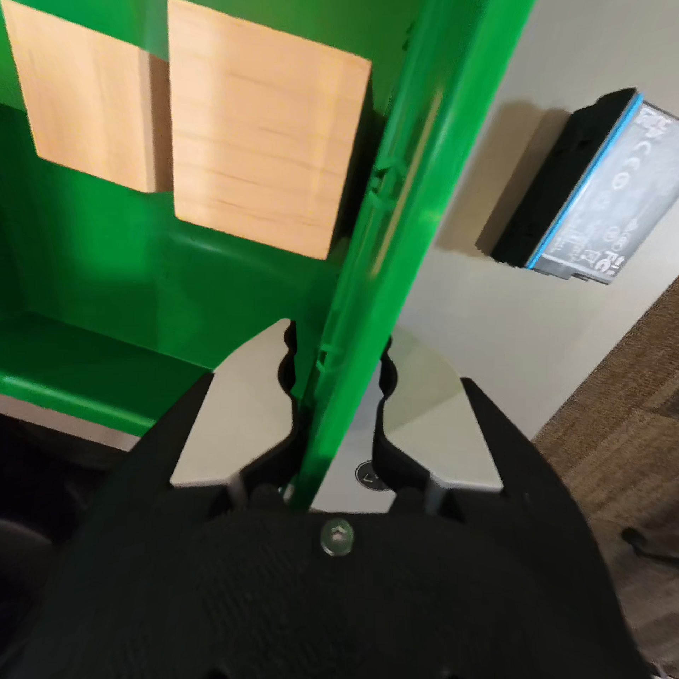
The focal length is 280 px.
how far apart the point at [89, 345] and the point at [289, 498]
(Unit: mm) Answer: 161
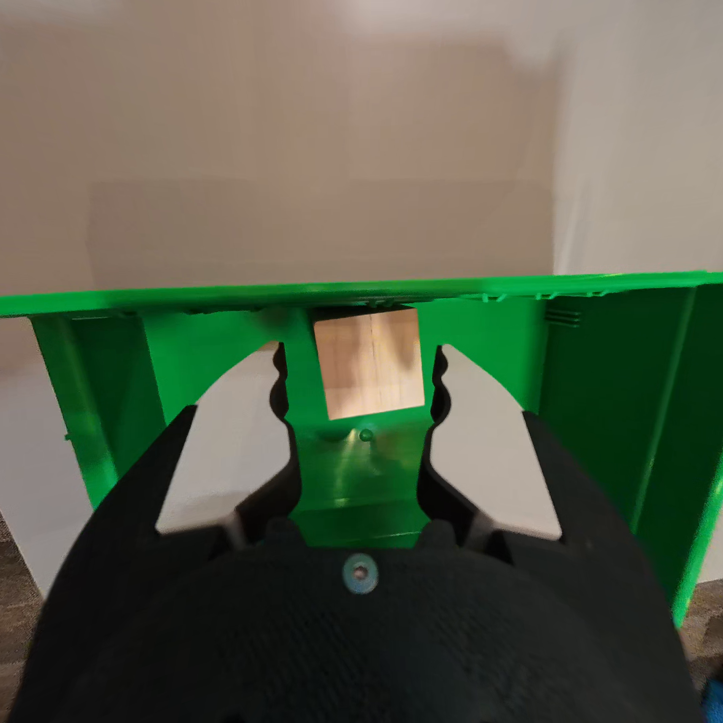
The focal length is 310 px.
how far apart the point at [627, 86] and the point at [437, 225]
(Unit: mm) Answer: 134
